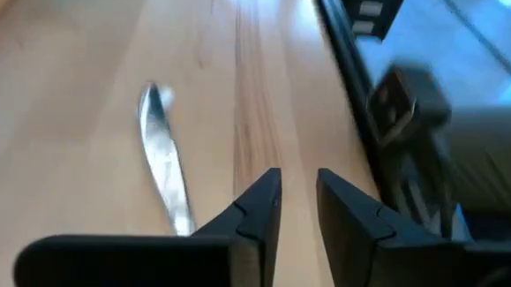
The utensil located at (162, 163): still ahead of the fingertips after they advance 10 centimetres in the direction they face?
No

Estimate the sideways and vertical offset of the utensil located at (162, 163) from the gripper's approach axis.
8.1 centimetres to the left, then 2.8 centimetres down

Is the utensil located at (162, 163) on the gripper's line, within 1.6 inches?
No

